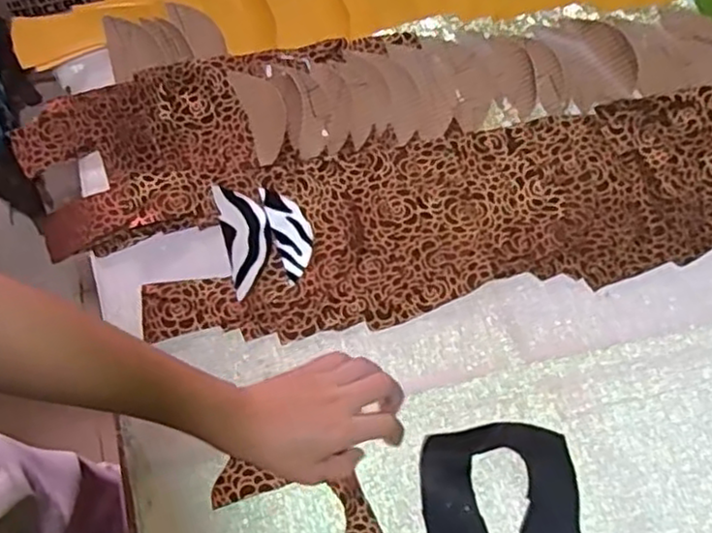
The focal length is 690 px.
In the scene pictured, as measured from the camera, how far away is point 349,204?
61.8 cm

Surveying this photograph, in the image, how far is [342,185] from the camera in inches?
24.51

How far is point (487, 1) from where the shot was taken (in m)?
0.72

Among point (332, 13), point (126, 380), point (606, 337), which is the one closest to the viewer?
point (126, 380)

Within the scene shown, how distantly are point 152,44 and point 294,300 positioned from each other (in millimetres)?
285

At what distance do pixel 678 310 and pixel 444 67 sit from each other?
11.66 inches

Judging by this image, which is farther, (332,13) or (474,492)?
(332,13)

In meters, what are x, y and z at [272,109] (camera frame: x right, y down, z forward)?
(-0.077, -0.144, 0.630)

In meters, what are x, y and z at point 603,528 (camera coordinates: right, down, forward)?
(0.186, 0.199, 0.551)

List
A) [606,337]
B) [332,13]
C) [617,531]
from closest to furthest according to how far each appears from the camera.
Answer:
[617,531] → [606,337] → [332,13]

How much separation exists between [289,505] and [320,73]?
386 mm

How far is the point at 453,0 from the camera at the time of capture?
0.71 meters

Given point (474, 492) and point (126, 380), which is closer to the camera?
point (126, 380)

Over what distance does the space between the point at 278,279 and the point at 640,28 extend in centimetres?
42.3

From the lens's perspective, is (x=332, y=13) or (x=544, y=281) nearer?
(x=544, y=281)

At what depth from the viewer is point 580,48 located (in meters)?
0.68

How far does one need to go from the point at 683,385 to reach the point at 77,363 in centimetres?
47.5

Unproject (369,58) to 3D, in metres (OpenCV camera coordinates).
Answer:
(0.011, -0.196, 0.656)

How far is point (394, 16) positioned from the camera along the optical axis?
0.70 meters

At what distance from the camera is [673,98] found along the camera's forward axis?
0.67 metres

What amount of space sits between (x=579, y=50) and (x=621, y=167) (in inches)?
4.75

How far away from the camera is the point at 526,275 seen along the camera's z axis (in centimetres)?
61.4

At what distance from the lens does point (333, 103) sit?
25.33 inches
